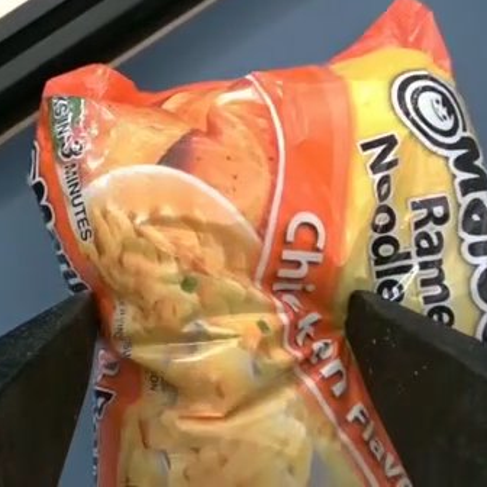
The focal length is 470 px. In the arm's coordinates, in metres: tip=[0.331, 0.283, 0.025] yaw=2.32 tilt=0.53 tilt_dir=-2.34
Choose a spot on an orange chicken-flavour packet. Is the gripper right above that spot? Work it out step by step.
Orange chicken-flavour packet: at (251, 268)
Going straight down, the gripper lands at: (225, 312)
Offset right in the image ≈ 0.005 m
Offset up in the image ≈ 0.009 m
Image right, in the arm's axes = (cos(yaw), sin(yaw)) = (cos(2.32), sin(2.32)) = (-0.681, 0.732)
Image up, in the arm's axes = (-sin(yaw), cos(yaw)) = (-0.732, -0.681)
Move = offset right × image right + offset up × image up = 0.005 × (-0.681, 0.732) + 0.009 × (-0.732, -0.681) = (-0.010, -0.002) m
Target = tip + move = (0.331, 0.283) + (-0.010, -0.002) = (0.321, 0.281) m
Distance to move = √((-0.010)² + (-0.002)²) = 0.010 m
Lined up (within 0.02 m)? 0.010 < 0.02, so yes
